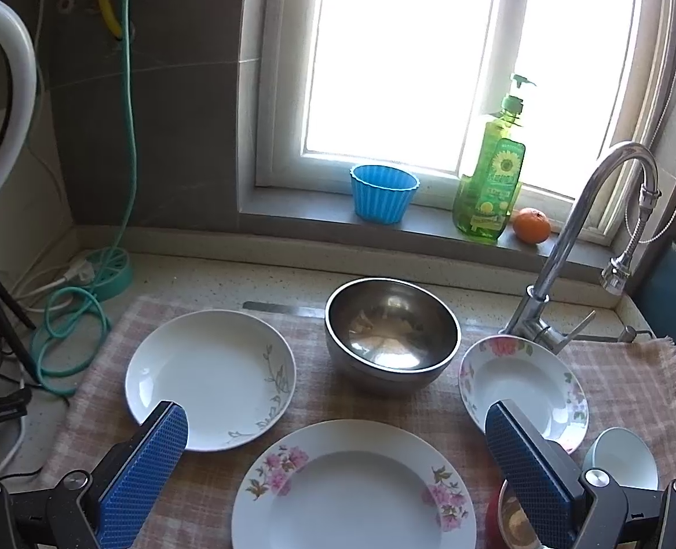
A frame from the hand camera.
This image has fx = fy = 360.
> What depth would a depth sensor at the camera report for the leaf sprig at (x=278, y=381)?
355 mm from the camera.
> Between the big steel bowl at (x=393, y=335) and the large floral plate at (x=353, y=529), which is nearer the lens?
I'd say the large floral plate.
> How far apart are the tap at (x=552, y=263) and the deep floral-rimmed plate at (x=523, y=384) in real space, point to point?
roughly 160 mm
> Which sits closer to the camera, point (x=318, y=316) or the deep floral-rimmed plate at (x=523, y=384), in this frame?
The deep floral-rimmed plate at (x=523, y=384) is the nearer one.
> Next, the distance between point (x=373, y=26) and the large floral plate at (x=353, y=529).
Around 683 mm, point to point.
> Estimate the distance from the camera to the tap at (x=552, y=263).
Looks like 399 mm.
